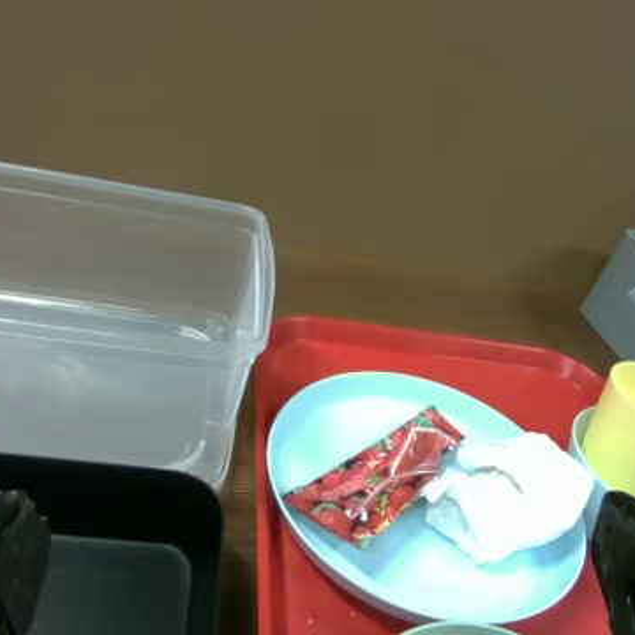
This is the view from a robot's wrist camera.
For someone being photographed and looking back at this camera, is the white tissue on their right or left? Left
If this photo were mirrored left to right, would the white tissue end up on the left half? Yes
